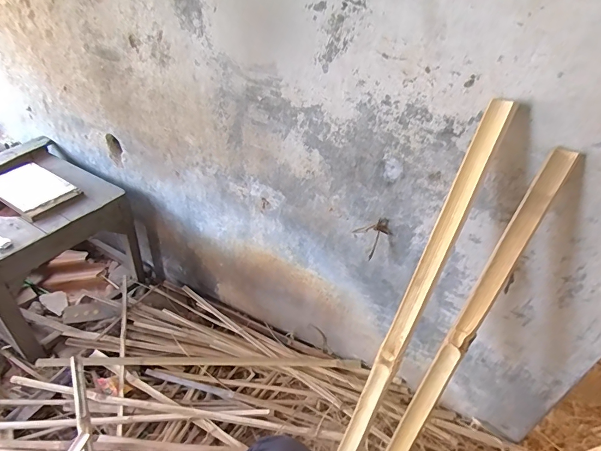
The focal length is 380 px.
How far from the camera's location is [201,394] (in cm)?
98.7

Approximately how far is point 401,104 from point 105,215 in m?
0.797

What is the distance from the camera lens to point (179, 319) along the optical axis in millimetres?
1132

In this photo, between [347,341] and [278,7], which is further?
[347,341]

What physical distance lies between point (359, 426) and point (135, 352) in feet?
2.196

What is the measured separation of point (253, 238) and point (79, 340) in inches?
23.26

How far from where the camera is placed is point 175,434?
907mm

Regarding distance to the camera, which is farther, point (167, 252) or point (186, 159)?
point (167, 252)

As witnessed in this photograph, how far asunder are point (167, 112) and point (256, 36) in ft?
1.045

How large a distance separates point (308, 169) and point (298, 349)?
1.852 feet

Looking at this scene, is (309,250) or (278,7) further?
(309,250)

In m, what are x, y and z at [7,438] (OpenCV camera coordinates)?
(-0.691, 0.503, 0.830)

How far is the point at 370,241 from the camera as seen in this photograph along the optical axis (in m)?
0.816

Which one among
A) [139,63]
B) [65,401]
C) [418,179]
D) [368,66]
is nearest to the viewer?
[368,66]

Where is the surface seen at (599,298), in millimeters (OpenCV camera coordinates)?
(483, 120, 655)

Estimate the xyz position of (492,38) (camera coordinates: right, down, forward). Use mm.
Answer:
(252, -248, 527)

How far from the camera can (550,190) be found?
1.852 ft

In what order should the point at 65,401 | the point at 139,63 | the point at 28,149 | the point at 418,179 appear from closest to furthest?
the point at 418,179, the point at 139,63, the point at 65,401, the point at 28,149

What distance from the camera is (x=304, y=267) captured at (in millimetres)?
953

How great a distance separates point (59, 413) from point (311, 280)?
722mm

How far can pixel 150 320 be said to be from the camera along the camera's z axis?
3.660ft

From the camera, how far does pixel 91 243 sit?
4.250ft

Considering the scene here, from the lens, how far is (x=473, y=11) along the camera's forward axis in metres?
0.519
